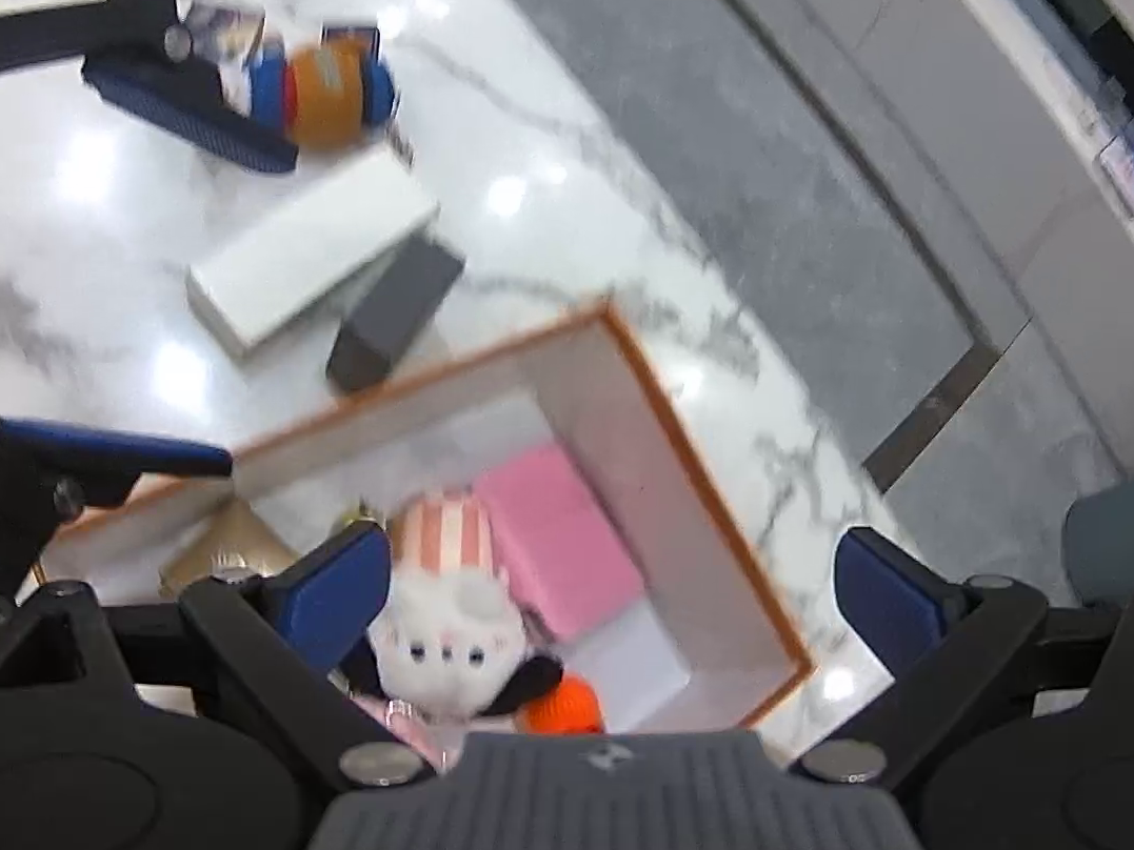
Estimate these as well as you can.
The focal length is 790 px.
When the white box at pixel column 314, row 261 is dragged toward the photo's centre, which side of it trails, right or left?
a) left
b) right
a) left

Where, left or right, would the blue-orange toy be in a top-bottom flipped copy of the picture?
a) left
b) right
a) left

